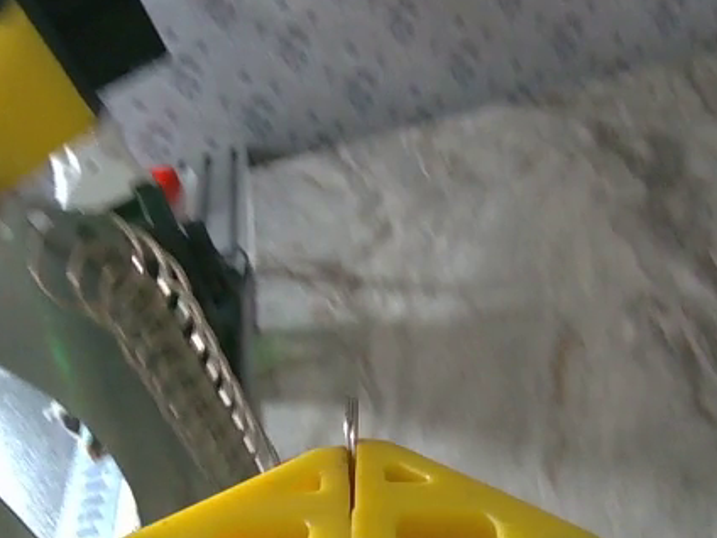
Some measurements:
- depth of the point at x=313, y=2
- 25.2 in
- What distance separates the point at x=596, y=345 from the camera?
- 17.2 in
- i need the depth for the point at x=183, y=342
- 6.5 in
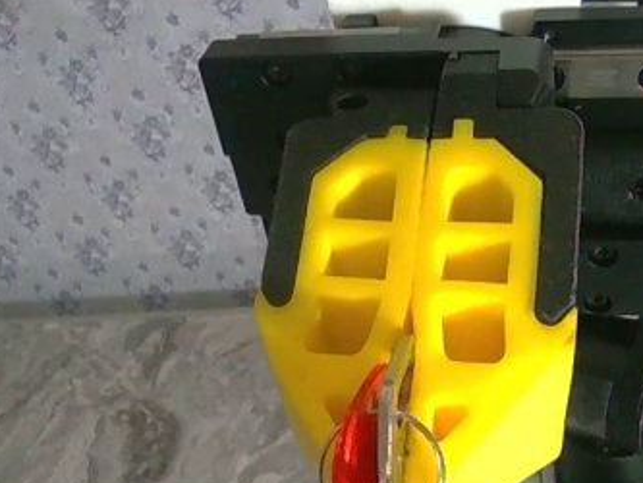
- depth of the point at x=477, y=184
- 5.0 in
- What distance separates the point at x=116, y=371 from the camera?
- 28.3 in
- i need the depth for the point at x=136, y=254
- 34.0 in
